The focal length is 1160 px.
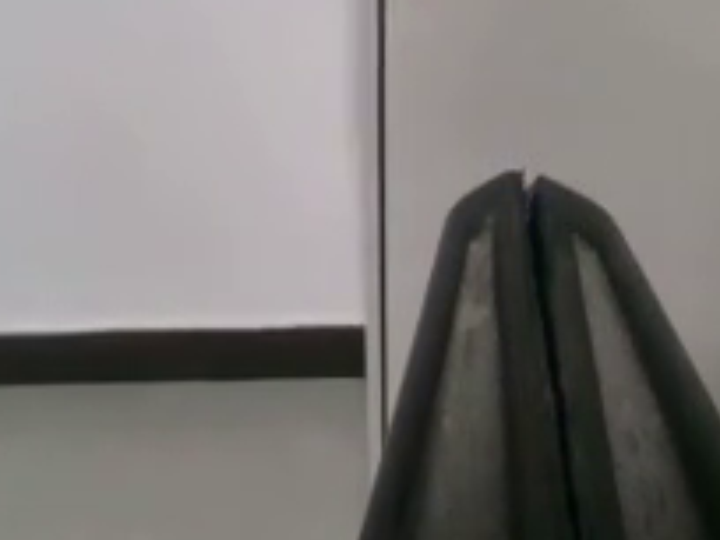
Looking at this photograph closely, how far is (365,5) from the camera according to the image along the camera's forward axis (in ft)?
1.840

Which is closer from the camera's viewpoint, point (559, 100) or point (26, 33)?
point (559, 100)

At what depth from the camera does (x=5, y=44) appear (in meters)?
0.946

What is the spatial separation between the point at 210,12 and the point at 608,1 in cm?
43.1

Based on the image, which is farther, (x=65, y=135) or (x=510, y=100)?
(x=65, y=135)

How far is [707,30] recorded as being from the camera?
0.589m

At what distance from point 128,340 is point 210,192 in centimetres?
21.2

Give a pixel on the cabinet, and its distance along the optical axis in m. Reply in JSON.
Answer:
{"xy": [651, 5], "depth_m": 0.576}

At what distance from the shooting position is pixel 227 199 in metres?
1.058

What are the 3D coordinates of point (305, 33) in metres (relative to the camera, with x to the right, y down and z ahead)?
(-0.042, -0.191, 0.935)

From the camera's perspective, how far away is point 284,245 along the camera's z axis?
110.2 cm

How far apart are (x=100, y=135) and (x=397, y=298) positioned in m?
0.408

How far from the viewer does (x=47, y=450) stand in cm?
116.9

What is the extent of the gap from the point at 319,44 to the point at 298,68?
3.0 cm

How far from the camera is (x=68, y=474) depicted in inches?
45.30

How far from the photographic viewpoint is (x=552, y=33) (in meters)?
0.584

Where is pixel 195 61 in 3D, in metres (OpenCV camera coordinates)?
(-0.132, -0.171, 0.955)
